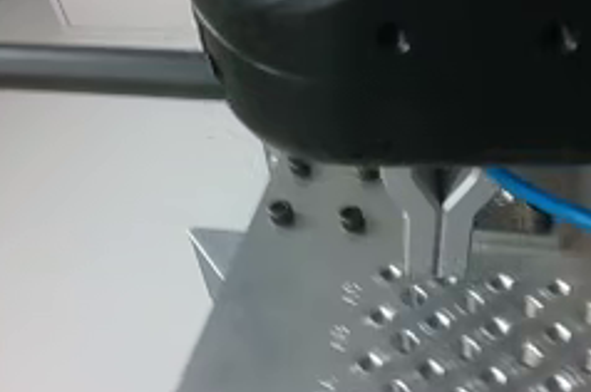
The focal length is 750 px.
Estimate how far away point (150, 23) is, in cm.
172.5
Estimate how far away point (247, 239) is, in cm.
29.3
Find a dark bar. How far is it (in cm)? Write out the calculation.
Pixel: (33, 65)
Opposite edges: (33, 88), (35, 46)
Size in pixels = sqrt((35 - 33)^2 + (88 - 46)^2) = 42 px
True size: about 2.6 cm
Depth = focal length * true size / size in pixels = 750 * 2.6 / 42 = 46.4 cm
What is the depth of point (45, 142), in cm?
150.3
